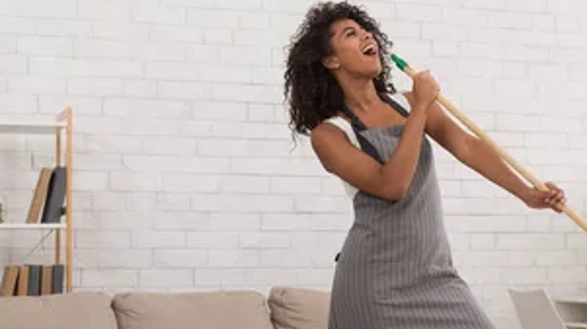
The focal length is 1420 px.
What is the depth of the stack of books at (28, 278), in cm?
478.1
